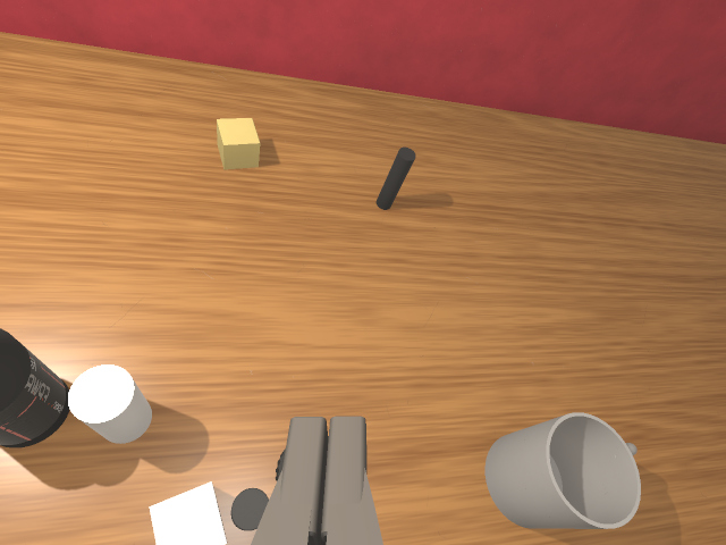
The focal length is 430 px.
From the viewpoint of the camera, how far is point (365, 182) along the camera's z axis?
1.877 feet

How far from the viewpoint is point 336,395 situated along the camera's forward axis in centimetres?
42.2

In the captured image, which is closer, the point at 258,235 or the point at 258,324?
the point at 258,324

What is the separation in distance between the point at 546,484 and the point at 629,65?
0.665 metres

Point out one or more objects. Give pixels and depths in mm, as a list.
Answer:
- block [188, 519]: 307 mm
- cylinder [248, 509]: 323 mm
- mug [577, 471]: 414 mm

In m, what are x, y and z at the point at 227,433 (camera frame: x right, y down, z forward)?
(-0.119, 0.141, 0.380)

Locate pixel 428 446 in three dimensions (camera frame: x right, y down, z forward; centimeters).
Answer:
(6.3, 16.9, 42.0)

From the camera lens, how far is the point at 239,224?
49.0cm

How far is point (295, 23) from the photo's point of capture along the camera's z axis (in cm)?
57.0

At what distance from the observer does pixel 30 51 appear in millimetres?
535

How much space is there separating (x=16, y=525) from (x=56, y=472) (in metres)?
0.038

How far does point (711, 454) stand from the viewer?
500 millimetres

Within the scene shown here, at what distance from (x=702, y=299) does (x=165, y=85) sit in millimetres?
806

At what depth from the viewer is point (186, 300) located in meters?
0.430

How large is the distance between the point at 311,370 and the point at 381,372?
0.073 meters

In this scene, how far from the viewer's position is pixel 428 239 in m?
0.551

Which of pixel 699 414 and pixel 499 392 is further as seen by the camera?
pixel 699 414
